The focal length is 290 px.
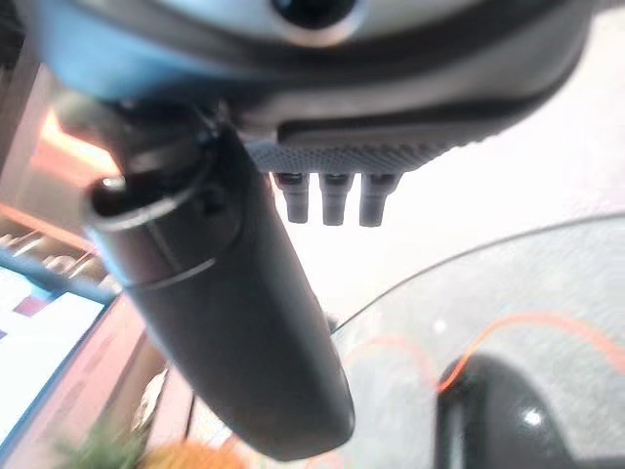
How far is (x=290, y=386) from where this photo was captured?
0.265 ft

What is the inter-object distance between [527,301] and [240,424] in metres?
0.216

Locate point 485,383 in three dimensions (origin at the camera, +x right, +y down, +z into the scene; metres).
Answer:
(0.117, 0.094, 0.200)

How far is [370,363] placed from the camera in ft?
1.012

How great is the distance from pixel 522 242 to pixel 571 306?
72mm

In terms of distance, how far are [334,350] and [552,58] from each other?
8.2 centimetres

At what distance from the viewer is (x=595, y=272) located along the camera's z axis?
0.619 feet

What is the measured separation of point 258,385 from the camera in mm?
78

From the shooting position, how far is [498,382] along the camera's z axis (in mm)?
195

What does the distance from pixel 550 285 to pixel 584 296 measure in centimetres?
2.1

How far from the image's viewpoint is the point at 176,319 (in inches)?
2.56

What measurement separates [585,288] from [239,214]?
0.753 feet

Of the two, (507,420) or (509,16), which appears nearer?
(509,16)

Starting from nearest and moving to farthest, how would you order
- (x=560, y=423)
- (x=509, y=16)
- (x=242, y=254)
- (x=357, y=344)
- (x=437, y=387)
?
(x=509, y=16)
(x=242, y=254)
(x=560, y=423)
(x=437, y=387)
(x=357, y=344)

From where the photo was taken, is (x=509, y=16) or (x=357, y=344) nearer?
(x=509, y=16)

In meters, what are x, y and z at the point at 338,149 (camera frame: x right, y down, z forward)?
(0.006, -0.022, 0.068)

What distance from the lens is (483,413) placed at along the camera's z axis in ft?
0.589

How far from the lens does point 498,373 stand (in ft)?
0.655

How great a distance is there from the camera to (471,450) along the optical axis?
6.52 inches

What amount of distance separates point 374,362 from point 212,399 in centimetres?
25.7

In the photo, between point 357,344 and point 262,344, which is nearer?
point 262,344

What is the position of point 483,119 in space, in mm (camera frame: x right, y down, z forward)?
(31, -22, 53)

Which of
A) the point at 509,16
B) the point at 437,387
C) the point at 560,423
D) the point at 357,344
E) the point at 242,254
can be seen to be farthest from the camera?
the point at 357,344
